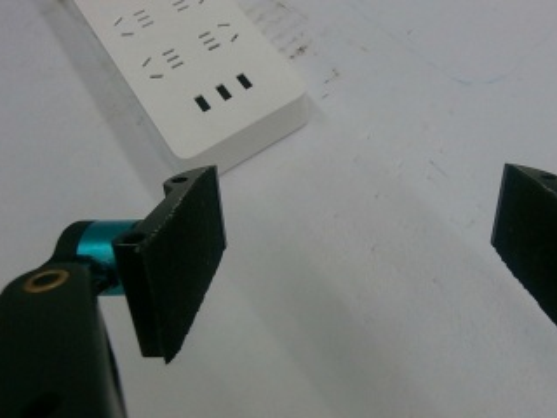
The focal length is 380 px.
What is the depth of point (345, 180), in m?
0.231
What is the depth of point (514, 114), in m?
0.253
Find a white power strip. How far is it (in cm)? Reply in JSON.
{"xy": [220, 91], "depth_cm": 21.9}
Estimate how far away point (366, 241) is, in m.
0.215
